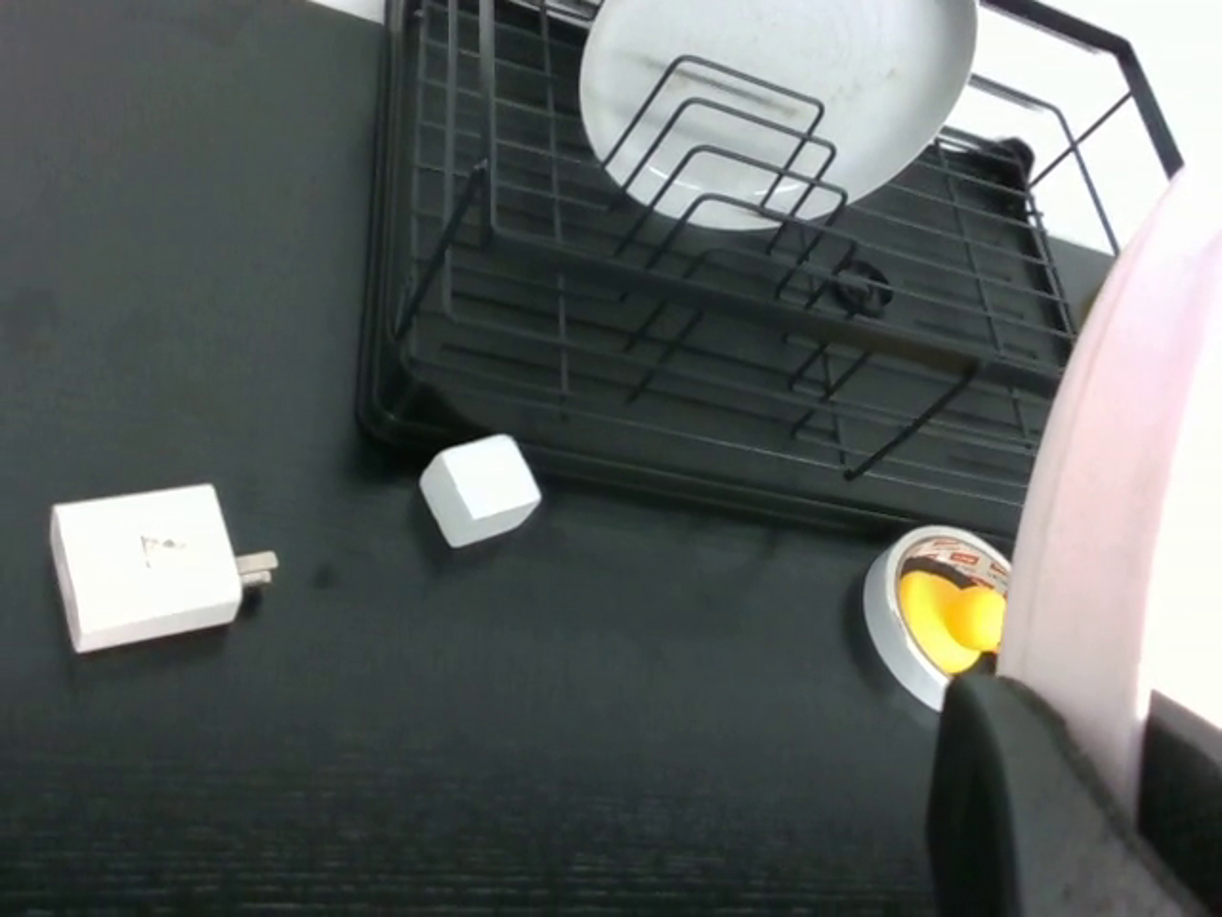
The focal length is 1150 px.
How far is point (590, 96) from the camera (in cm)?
56.6
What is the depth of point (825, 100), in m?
0.581
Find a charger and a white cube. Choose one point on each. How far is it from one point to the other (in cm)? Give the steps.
Charger: pixel (151, 562), depth ≈ 39.1 cm
White cube: pixel (480, 490), depth ≈ 46.5 cm
Gap in the image plane ≈ 10.5 cm
Depth gap = 46.5 - 39.1 = 7.4 cm
Total distance = √(gap in the image plane² + depth gap²) = √(10.5² + 7.4²) = 12.8 cm
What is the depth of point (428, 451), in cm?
49.6
